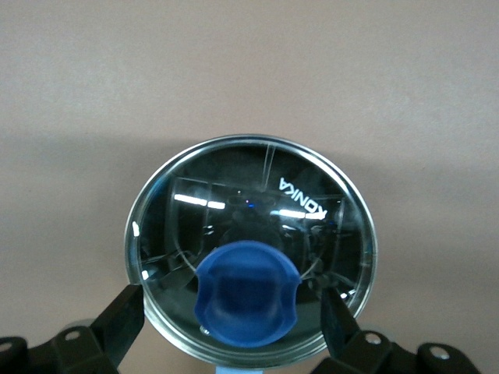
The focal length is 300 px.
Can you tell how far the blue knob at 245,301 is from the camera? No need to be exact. 16 cm
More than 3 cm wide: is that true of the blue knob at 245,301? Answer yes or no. yes
